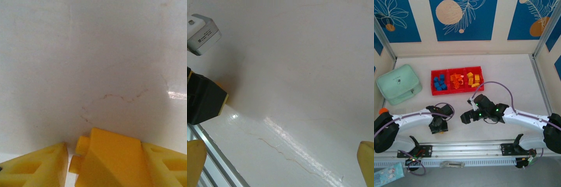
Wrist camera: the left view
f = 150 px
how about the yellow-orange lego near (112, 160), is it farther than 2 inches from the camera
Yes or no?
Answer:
Yes
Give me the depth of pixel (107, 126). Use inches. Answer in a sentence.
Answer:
The picture puts pixel (107, 126) at a depth of 3.2 inches.
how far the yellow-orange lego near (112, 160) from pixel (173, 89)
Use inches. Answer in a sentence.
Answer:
The distance separating the yellow-orange lego near (112, 160) and pixel (173, 89) is roughly 1.7 inches.
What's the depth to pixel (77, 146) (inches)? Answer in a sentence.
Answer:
Along the camera's viewing axis, pixel (77, 146) is 2.9 inches out.
